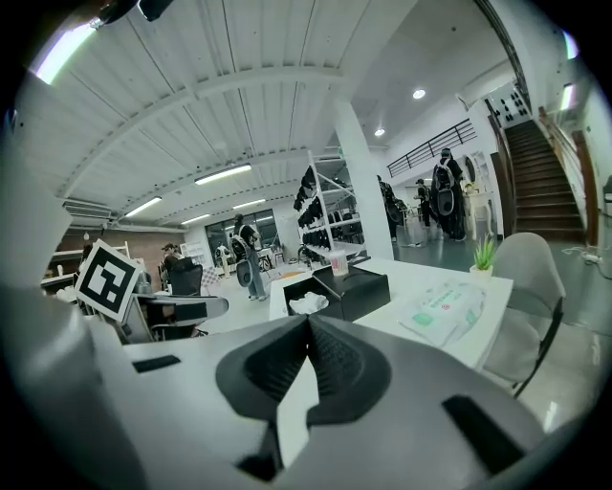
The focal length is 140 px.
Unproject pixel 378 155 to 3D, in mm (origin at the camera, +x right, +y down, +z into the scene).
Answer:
(2735, -3509, 4856)

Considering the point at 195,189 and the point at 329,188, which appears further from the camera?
the point at 195,189

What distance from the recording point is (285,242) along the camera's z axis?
15.088ft

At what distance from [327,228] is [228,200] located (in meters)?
3.924

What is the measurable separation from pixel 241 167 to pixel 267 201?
6.403 feet

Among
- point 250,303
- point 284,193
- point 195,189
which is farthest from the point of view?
point 284,193

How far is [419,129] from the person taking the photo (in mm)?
3290

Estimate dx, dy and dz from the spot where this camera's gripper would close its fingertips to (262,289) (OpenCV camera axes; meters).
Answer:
(-0.859, 0.791, 2.456)

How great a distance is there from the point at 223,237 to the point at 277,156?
311.3 centimetres

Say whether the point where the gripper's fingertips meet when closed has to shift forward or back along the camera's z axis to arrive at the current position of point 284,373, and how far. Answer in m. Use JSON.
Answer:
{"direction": "back", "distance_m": 0.034}

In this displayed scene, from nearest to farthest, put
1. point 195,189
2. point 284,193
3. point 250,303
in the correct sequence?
point 250,303 → point 195,189 → point 284,193

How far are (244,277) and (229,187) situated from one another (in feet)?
9.609

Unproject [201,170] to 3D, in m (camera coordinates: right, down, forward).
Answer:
(-2.463, -1.686, 2.647)

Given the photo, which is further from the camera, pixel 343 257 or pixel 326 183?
pixel 326 183

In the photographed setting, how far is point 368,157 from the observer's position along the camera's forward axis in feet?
5.163

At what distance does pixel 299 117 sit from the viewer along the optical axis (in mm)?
2010

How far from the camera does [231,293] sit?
321.6 cm

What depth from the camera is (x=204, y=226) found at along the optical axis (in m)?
4.257

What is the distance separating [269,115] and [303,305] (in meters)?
2.717

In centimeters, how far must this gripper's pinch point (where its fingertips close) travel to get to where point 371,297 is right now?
28.6

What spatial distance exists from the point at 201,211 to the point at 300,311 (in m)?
5.285

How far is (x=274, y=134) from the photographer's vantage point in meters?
2.325

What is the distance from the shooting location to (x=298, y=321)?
0.095m

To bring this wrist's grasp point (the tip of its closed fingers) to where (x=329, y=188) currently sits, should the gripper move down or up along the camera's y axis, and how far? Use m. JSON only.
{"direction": "up", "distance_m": 0.858}

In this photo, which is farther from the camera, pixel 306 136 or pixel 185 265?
pixel 306 136

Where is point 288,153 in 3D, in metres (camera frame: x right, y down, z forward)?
(-0.477, -2.110, 3.016)

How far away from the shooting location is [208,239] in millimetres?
4303
